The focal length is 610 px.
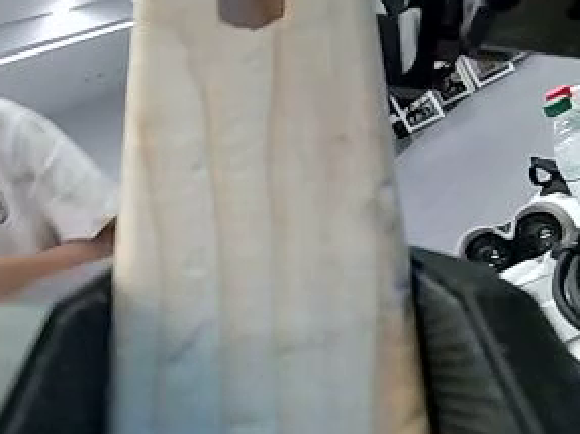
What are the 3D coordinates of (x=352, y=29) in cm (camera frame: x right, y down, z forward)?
(0.9, -2.8, 9.5)

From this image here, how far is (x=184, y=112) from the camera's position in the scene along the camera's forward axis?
0.087 m

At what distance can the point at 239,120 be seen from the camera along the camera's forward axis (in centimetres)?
8.7

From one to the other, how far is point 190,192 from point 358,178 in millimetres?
23

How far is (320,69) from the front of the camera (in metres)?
0.091

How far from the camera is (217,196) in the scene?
8.4cm

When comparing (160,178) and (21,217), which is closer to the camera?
(160,178)

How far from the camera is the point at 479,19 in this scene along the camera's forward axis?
0.136m

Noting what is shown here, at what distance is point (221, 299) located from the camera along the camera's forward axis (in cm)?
8.0

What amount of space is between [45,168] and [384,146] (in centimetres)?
84.2

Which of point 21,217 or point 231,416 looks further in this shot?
point 21,217

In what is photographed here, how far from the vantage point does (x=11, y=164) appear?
0.830 m

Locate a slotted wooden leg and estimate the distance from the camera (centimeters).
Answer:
(247, 235), 8.3 centimeters

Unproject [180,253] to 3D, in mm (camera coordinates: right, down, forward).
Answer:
(-15, 5, 81)

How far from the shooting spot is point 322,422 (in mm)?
75

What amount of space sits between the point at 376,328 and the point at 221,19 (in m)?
0.049
